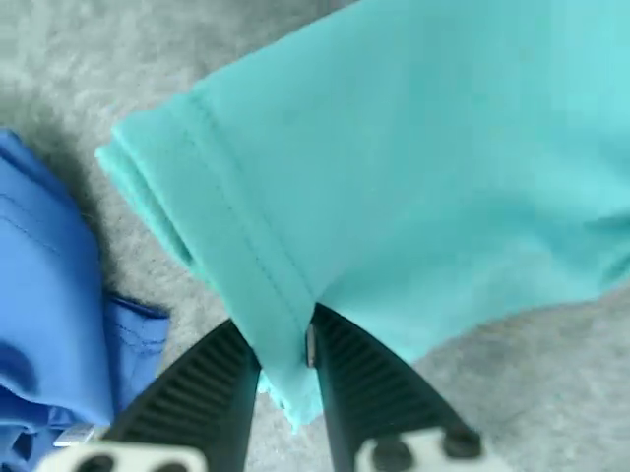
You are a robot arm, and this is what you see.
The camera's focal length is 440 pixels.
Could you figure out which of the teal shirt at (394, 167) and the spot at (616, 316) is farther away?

the spot at (616, 316)

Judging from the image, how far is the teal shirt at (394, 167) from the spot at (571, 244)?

around 8.3 centimetres

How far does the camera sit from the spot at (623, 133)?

around 15.9 centimetres

